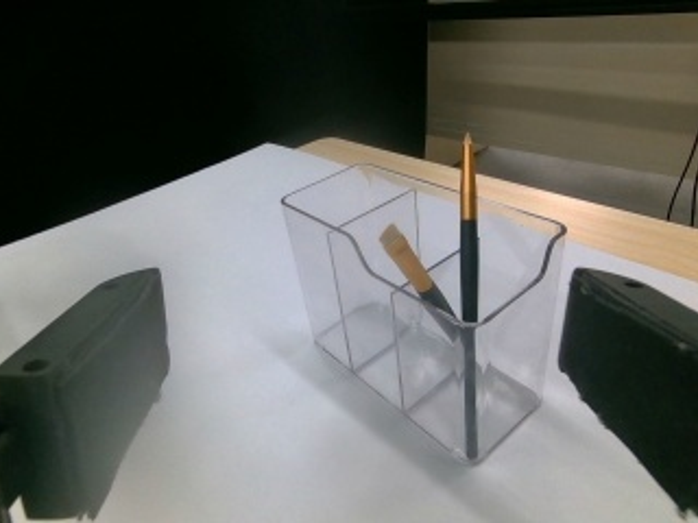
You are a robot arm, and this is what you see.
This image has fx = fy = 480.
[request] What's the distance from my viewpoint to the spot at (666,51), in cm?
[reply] Around 118.0 cm.
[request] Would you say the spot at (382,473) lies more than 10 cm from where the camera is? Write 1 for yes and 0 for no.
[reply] 1
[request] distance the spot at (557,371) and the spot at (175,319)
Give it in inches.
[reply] They're about 9.9 in apart.
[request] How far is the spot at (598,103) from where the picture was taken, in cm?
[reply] 134.3 cm.
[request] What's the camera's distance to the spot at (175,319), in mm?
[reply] Its depth is about 341 mm.
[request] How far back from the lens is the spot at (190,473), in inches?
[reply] Estimated at 9.1 in.
